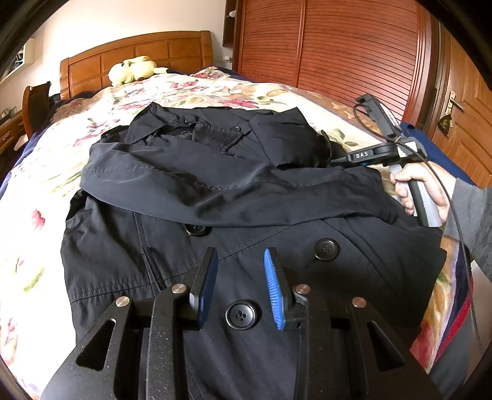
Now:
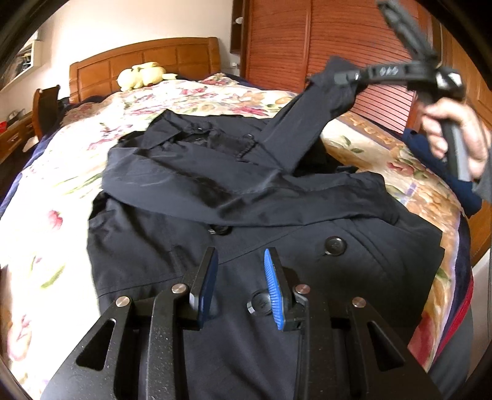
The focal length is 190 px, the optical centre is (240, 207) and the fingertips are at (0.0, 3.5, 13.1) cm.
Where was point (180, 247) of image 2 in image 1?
[155, 250]
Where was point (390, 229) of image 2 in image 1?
[387, 229]
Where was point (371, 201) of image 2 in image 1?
[367, 198]
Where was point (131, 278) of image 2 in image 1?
[102, 284]
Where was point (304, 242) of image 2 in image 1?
[292, 244]
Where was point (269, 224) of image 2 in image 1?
[251, 224]
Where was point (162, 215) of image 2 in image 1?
[139, 214]
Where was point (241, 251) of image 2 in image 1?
[220, 254]
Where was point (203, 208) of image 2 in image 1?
[180, 206]
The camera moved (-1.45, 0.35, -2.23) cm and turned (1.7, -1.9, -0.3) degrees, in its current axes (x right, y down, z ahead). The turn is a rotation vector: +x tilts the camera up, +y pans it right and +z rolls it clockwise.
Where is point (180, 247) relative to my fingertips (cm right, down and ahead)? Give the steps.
Same point in image 1: (155, 250)
Lens distortion: too large to triangulate
Depth by eye: about 19.1 cm
Right of the camera: about -6.3 cm
Down from the camera: about 4.2 cm
Offset = (right, down, depth) - fingertips = (-6.3, 4.2, 19.1) - (0.0, 3.5, 13.1) = (-6.3, 0.7, 6.0) cm
Is that point where the fingertips would close? no
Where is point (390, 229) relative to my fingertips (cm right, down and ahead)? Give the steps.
Same point in image 1: (387, 229)
Lens distortion: too large to triangulate
Depth by eye: about 19.0 cm
Right of the camera: about 19.5 cm
Down from the camera: about 2.9 cm
Offset = (right, down, depth) - fingertips = (19.5, 2.9, 19.0) - (0.0, 3.5, 13.1) = (19.5, -0.6, 5.9) cm
Is that point where the fingertips would close? no
